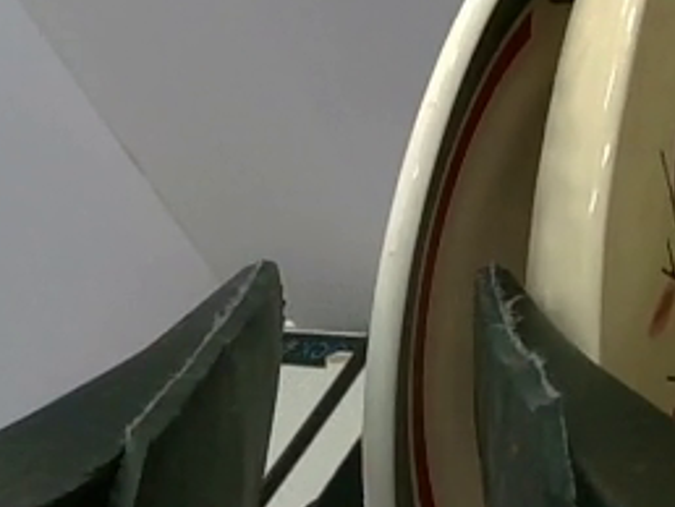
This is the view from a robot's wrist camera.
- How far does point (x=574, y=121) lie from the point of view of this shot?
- 13.7 centimetres
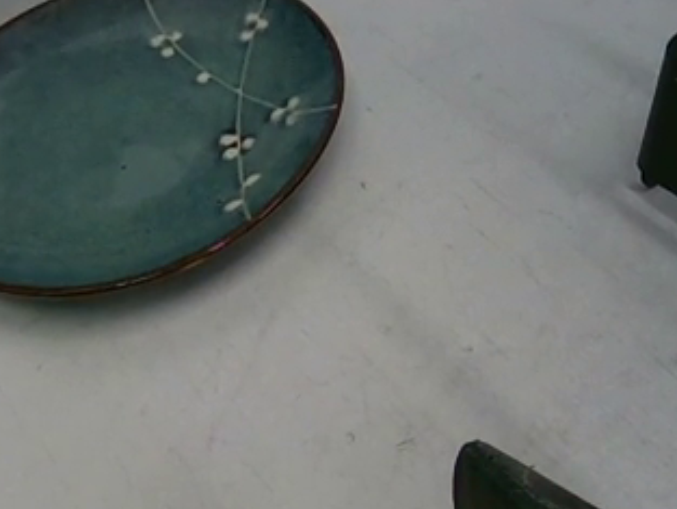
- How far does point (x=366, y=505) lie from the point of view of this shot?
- 28.2 centimetres
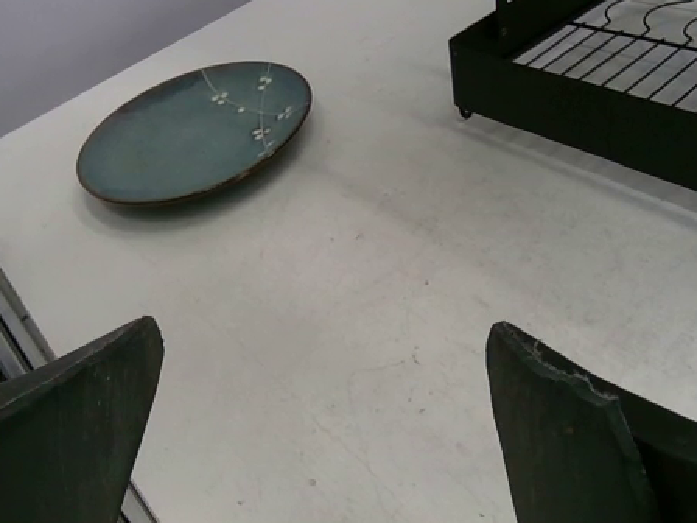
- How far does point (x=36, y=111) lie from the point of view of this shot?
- 73.1 centimetres
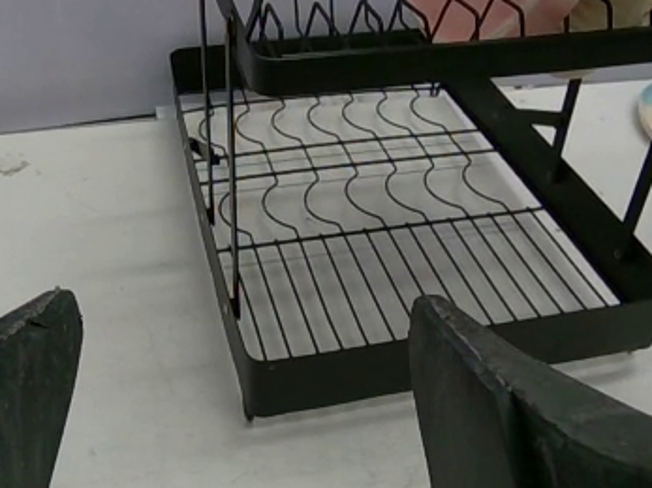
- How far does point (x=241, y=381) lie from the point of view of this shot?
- 44.6 centimetres
